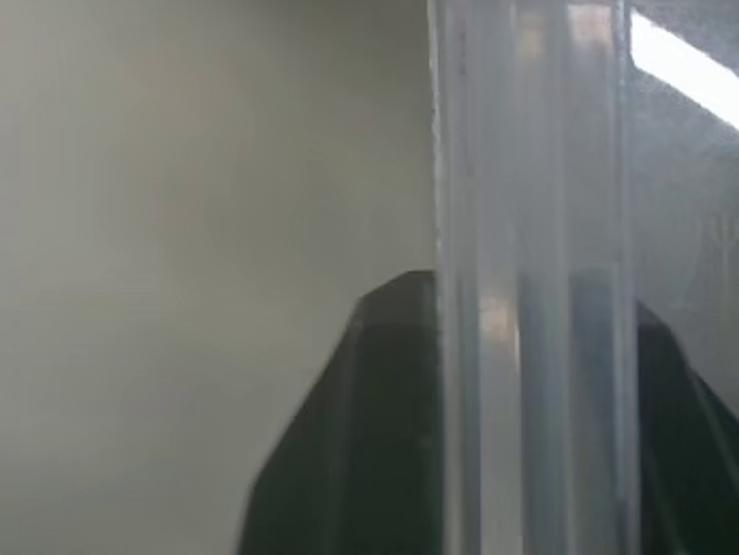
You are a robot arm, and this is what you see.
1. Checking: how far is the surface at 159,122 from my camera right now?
0.158 meters
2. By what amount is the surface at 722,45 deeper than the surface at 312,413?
0.071 meters
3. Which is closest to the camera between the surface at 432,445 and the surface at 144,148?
The surface at 432,445
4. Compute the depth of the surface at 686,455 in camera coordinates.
0.066 meters
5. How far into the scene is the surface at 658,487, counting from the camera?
0.064 meters
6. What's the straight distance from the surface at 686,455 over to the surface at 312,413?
0.030 meters
